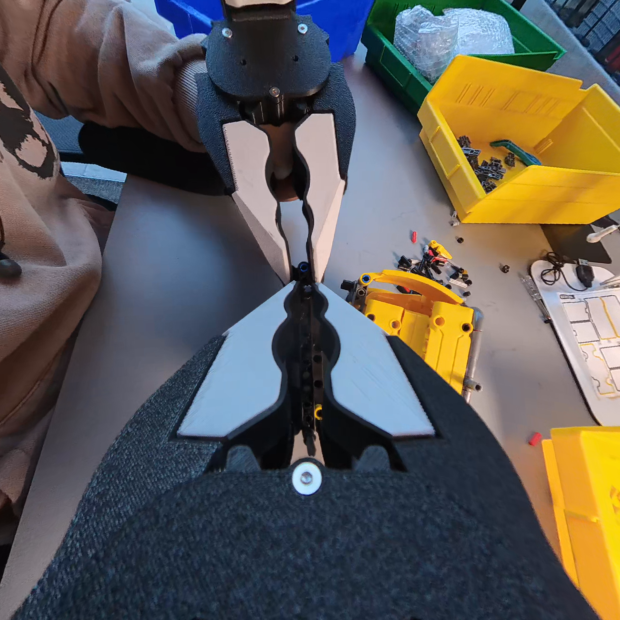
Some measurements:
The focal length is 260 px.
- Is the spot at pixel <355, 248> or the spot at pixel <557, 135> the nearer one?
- The spot at pixel <355, 248>.
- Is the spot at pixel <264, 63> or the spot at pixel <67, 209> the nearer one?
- The spot at pixel <264, 63>.
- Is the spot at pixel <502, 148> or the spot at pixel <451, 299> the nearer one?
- The spot at pixel <451, 299>.
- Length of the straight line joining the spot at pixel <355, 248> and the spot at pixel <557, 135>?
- Roughly 19.1 inches.
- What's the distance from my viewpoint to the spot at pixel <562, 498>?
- Roughly 9.1 inches.
